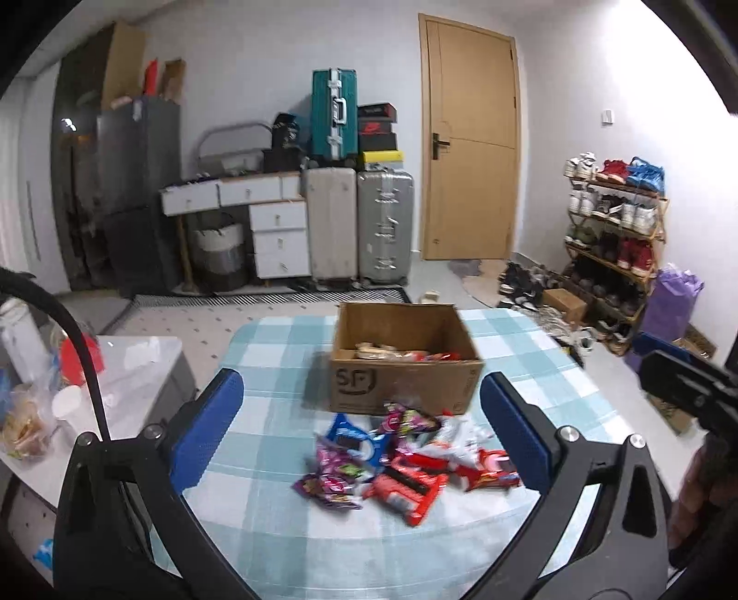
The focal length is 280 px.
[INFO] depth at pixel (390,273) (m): 1.9
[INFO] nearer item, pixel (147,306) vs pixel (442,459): pixel (442,459)
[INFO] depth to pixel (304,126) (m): 1.7
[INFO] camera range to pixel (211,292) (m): 1.8
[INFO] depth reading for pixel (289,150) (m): 1.6
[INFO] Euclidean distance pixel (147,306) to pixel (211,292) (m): 0.5
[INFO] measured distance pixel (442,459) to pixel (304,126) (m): 2.0
